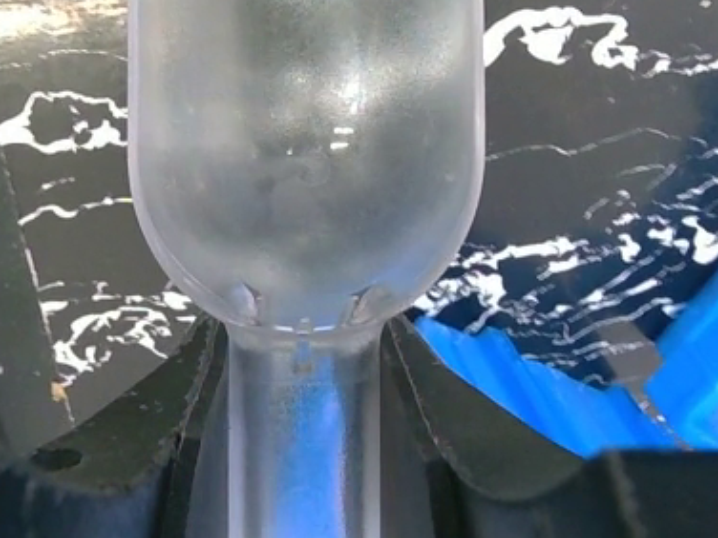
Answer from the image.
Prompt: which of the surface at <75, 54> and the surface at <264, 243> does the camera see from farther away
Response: the surface at <75, 54>

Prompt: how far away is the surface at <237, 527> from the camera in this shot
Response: 0.120 meters

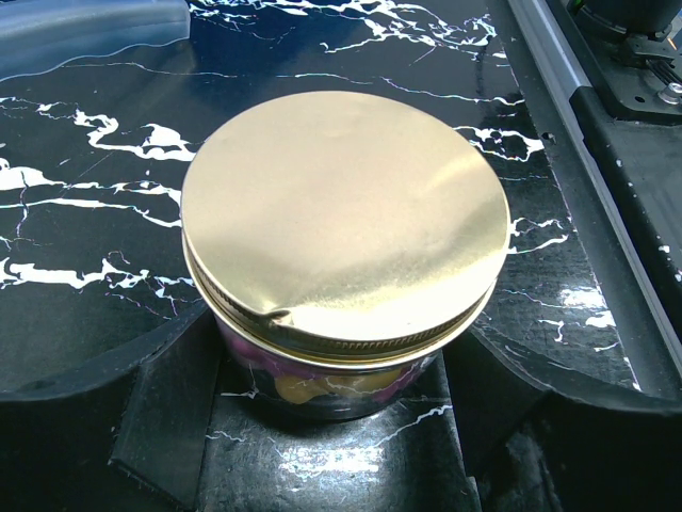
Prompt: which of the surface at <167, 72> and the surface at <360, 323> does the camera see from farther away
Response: the surface at <167, 72>

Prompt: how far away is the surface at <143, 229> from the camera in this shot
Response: 0.170 meters

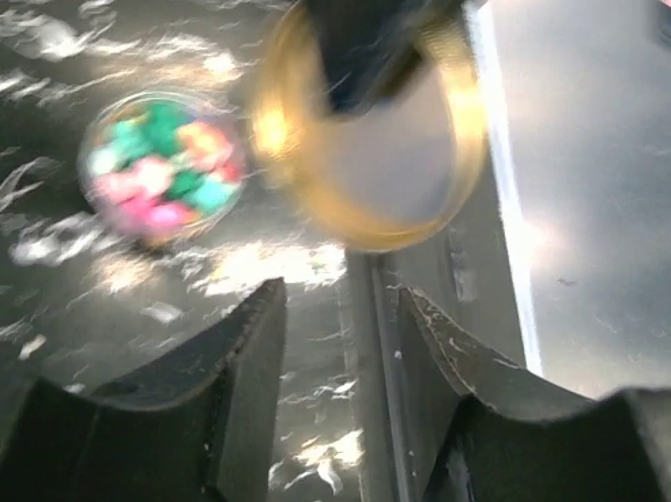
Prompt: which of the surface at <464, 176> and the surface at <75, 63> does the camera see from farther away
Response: the surface at <75, 63>

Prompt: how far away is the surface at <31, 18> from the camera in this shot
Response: 0.331 meters

